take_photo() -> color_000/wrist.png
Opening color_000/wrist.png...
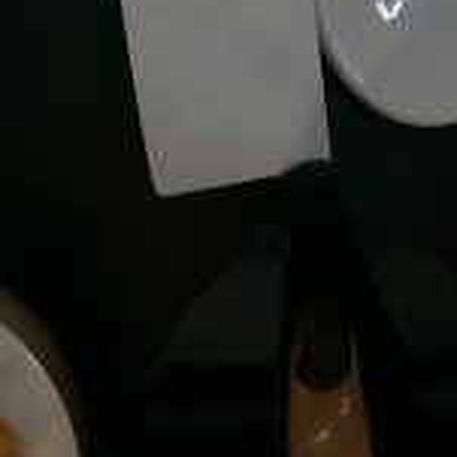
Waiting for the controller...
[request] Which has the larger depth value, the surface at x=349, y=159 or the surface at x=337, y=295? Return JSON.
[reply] {"estimate": "surface at x=349, y=159"}
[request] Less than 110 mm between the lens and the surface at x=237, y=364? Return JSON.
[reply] {"estimate": true}
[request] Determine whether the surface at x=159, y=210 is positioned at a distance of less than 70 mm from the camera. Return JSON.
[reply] {"estimate": false}
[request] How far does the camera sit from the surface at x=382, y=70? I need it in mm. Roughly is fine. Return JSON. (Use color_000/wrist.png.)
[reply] {"estimate_mm": 143}
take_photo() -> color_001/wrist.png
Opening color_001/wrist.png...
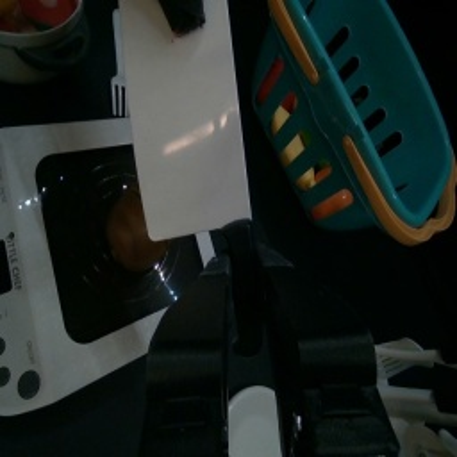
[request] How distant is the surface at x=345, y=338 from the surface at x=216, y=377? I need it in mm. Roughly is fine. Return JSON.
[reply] {"estimate_mm": 34}
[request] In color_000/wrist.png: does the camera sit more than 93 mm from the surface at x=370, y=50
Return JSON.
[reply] {"estimate": true}
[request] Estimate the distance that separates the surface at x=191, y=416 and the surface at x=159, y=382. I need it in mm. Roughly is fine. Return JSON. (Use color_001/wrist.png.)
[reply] {"estimate_mm": 10}
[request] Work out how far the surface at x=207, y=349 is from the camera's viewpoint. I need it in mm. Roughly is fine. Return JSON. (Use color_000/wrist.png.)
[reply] {"estimate_mm": 80}
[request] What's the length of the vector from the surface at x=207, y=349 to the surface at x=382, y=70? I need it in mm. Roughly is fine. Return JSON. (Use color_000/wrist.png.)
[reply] {"estimate_mm": 97}
